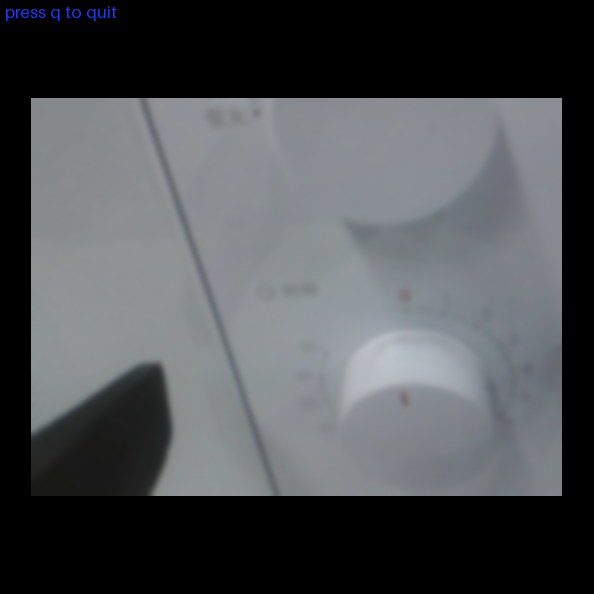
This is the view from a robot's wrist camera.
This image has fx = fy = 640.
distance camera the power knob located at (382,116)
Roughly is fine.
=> 0.10 m
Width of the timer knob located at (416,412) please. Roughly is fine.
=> 0.03 m
